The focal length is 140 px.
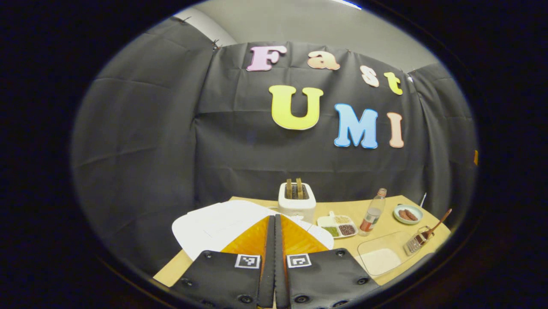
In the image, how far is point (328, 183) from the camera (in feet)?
2.748

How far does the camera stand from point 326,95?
2.555 ft

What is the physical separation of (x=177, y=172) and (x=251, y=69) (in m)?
1.000

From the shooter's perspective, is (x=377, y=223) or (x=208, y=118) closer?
(x=377, y=223)

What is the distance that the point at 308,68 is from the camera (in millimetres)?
782

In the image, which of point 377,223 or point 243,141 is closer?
point 377,223

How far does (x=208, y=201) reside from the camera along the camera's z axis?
903 millimetres

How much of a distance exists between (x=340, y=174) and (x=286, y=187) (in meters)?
0.483

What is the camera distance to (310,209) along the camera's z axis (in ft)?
1.366

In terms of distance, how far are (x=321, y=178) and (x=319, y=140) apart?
272 mm

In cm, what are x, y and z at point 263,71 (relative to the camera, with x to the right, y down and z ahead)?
(-8.2, -71.4, 83.1)

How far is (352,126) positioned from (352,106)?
0.160 metres

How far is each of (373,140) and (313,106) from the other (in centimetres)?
50.8

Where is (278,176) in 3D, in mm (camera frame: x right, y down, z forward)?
(25, 139, 858)

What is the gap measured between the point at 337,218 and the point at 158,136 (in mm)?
1071

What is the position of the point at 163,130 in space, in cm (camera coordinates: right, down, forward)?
(-67.2, -18.3, 61.3)

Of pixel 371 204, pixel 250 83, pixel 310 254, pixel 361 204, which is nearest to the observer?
pixel 310 254

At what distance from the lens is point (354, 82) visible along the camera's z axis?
29.01 inches

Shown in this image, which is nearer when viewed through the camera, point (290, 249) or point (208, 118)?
point (290, 249)

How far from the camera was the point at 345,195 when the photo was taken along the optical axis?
2.746ft

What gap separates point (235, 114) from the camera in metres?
0.856

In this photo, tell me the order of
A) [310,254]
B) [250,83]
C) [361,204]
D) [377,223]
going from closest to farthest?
1. [310,254]
2. [377,223]
3. [361,204]
4. [250,83]

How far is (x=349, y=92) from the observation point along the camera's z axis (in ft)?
2.475
